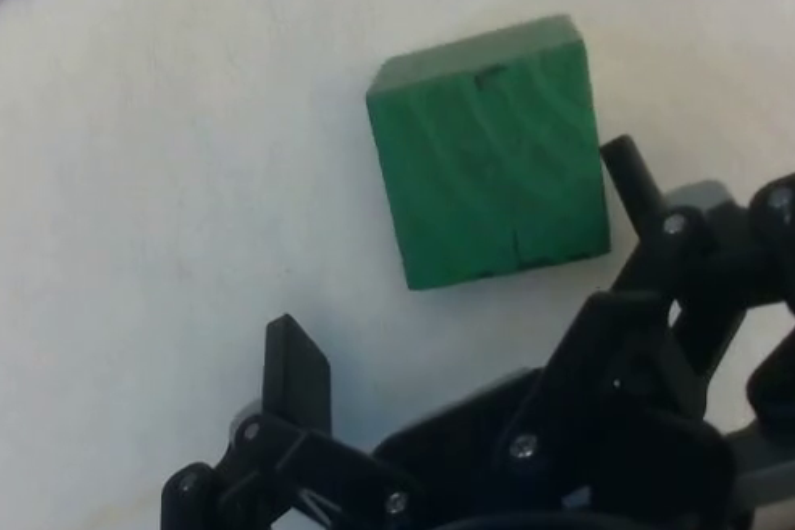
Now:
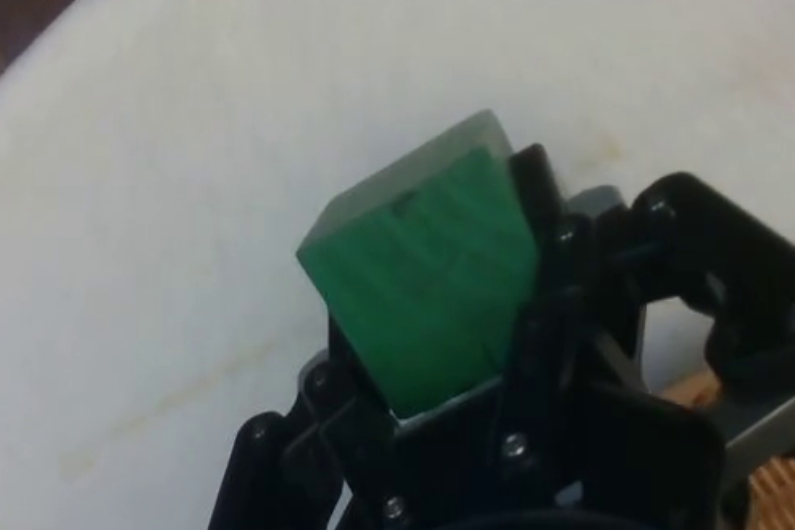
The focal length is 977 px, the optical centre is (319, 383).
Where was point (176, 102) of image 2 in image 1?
[142, 145]
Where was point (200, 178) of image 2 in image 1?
[169, 246]
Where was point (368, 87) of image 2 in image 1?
hidden
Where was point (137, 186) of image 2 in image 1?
[82, 249]
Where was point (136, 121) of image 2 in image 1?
[84, 166]
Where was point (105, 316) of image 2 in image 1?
[29, 408]
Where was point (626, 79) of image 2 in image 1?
[762, 168]
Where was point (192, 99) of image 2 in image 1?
[165, 143]
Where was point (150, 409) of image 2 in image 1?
[83, 523]
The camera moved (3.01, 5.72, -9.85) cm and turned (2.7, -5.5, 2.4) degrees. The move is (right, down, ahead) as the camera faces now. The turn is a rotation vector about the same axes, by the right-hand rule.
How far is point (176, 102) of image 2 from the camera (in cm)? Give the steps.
In image 1: (142, 145)
Lens distortion: small
With the camera's turn undone = (142, 145) rotated by (-2.7, 5.5, -2.4) degrees = (230, 201)
Disparity in y = 201 − 102 = 99 px
Pixels from centre = 201 − 383 = -182 px
Depth = (focal length × move down − pixels from centre × move ahead) / disparity = (977 × 5.72 − (-182) × (-9.85)) / 99 = (5588.44 − 1792.7) / 99 = 3795.74 / 99 = 38.3 cm
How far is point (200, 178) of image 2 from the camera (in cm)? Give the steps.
In image 1: (169, 246)
Lens distortion: small
With the camera's turn undone = (169, 246) rotated by (-2.7, 5.5, -2.4) degrees = (260, 298)
Disparity in y = 298 − 178 = 120 px
Pixels from centre = 298 − 383 = -85 px
Depth = (focal length × move down − pixels from centre × move ahead) / disparity = (977 × 5.72 − (-85) × (-9.85)) / 120 = (5588.44 − 837.25) / 120 = 4751.19 / 120 = 39.6 cm
